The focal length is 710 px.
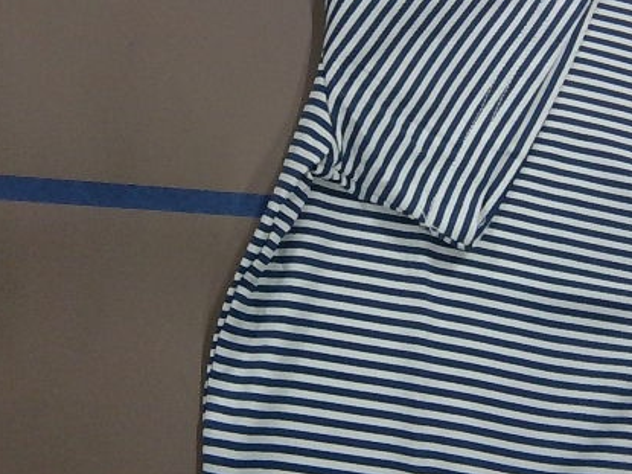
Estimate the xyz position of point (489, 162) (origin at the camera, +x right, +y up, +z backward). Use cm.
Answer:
(7.7, 3.3, -30.8)

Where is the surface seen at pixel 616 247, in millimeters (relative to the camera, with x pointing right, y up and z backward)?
(135, -5, -312)

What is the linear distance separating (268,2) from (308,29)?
0.021 metres

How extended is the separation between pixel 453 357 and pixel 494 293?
0.033 meters

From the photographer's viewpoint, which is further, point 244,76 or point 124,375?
point 244,76

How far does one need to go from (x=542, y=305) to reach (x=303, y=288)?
104 mm

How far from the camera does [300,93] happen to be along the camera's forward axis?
308mm

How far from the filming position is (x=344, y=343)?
293mm

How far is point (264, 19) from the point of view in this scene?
1.022 ft

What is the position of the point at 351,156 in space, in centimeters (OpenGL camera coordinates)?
(1.5, 3.4, -30.0)

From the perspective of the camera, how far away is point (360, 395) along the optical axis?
29.0cm

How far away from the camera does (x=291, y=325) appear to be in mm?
291

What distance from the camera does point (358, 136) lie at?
0.301 meters

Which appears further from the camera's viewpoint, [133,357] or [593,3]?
[593,3]

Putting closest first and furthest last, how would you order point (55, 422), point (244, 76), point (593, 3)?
point (55, 422) → point (244, 76) → point (593, 3)

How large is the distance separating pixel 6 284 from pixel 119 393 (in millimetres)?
61

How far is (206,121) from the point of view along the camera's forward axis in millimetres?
301

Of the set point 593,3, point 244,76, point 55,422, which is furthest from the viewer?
point 593,3

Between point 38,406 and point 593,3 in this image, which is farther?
point 593,3

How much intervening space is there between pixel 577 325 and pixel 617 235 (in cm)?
4.5

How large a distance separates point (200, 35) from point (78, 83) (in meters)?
0.054

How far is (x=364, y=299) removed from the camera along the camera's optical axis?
296mm

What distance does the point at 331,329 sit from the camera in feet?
0.962
